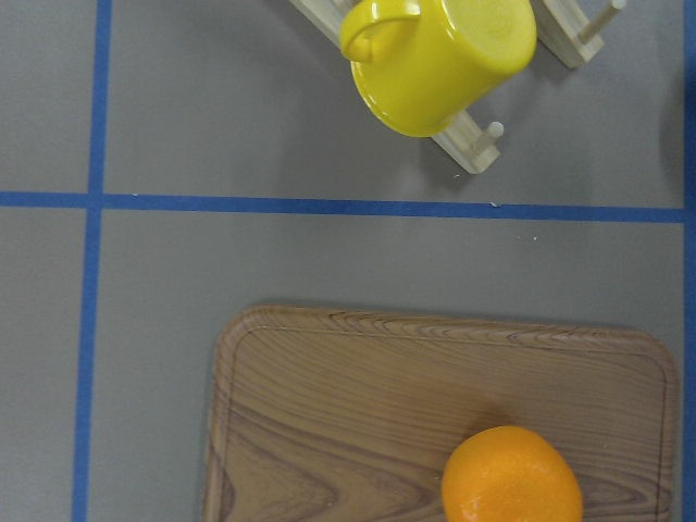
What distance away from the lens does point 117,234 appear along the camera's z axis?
0.335 m

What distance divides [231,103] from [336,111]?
71mm

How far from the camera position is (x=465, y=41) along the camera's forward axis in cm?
22.6

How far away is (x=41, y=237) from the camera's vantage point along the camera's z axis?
0.333 m

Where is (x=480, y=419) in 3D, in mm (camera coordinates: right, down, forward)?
(84, 100, 322)

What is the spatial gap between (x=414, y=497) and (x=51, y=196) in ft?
1.008

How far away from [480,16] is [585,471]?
27.9 cm

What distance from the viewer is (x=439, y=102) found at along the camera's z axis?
0.846 ft

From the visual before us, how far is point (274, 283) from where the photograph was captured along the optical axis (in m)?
0.336

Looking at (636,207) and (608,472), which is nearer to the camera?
(608,472)

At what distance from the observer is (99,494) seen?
32.7 cm

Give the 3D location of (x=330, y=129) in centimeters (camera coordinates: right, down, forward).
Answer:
(-1.2, -9.0, 33.9)

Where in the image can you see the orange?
(511, 476)

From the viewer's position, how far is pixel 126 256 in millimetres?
334

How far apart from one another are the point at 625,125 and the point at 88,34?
1.213 ft

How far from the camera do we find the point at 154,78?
33.8 cm

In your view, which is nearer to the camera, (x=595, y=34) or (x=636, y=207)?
(x=595, y=34)
